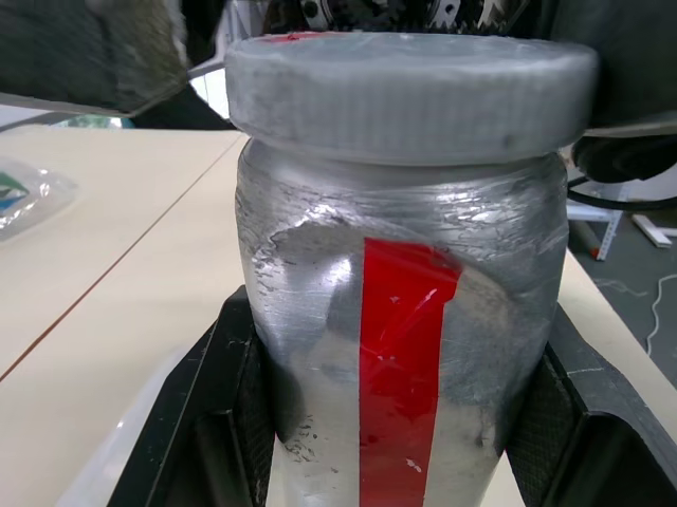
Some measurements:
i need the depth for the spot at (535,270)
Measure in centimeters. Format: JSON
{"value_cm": 5.7}
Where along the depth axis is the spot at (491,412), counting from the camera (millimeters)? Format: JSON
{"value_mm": 64}
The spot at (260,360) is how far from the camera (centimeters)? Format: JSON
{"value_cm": 7.1}
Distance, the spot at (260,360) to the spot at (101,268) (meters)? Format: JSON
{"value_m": 0.284}
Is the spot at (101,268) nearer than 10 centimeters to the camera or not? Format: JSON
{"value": false}
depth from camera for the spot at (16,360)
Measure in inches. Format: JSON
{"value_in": 9.0}
